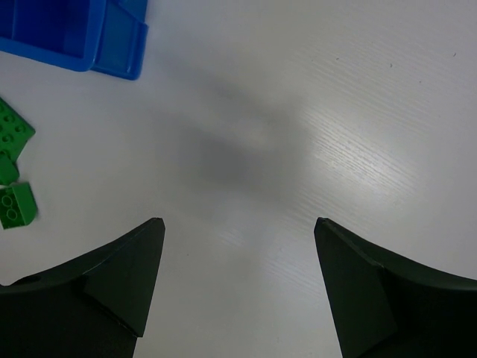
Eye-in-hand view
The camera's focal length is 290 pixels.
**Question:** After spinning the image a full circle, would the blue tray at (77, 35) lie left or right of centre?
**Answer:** left

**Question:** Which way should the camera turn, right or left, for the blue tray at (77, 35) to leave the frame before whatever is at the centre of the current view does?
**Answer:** right

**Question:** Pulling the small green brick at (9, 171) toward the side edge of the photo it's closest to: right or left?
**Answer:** left

